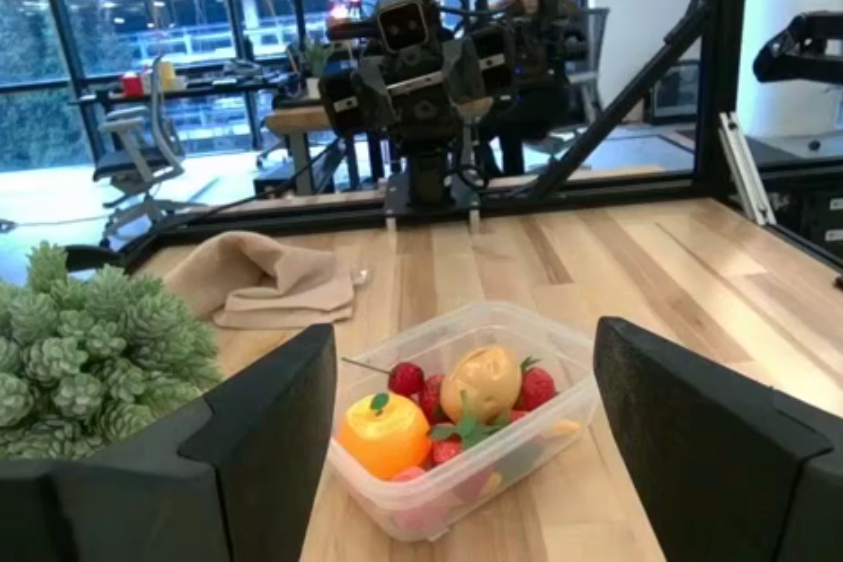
Operator: Is the red toy strawberry at pixel x=536, y=388 left or right of the robot hand?
Robot: Should be right.
Operator: Is the spiky plant left or right of the robot hand?
Robot: Should be left.
Operator: To aim straight at the spiky plant, how far up or down in the end effector's frame should the gripper travel, in centimetres?
Robot: You need 9.2 centimetres down.
Operator: How far is the red toy strawberry at pixel x=536, y=388 displaced vertically from the end effector's aim, in the end effector frame, in centimetres?
Robot: Around 15.3 centimetres down, I think.
Operator: What is the forward (approach-axis) distance from the jaw tips to the spiky plant, in centimetres?
Robot: 13.2 centimetres in the pointing direction.
